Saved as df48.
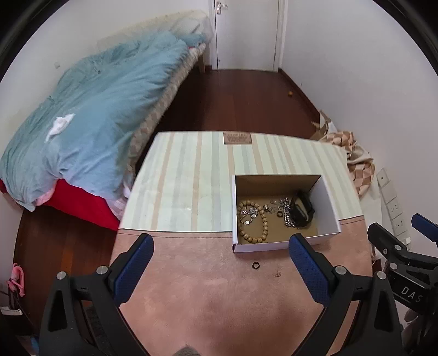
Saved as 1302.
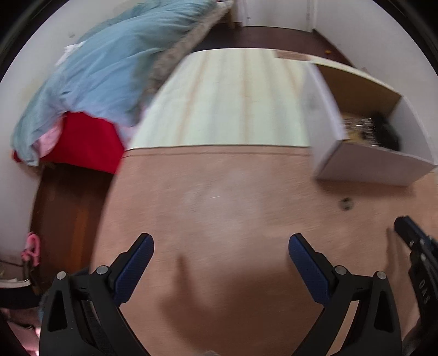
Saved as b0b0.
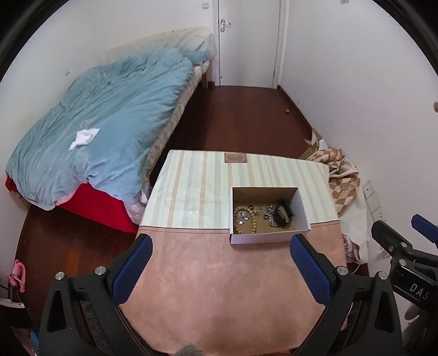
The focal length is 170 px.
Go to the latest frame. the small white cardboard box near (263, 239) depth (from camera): 356 mm
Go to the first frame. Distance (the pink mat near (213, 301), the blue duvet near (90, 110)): 534 mm
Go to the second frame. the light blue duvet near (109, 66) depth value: 194 mm
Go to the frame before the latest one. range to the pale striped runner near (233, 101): 214 mm
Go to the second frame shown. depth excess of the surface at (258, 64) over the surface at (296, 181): 89 mm
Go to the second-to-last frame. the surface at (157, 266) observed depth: 148 mm
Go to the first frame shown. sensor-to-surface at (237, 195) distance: 334 mm
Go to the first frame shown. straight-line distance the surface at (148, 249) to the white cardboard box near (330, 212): 286 mm
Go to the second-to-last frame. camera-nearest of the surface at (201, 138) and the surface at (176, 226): the surface at (176, 226)
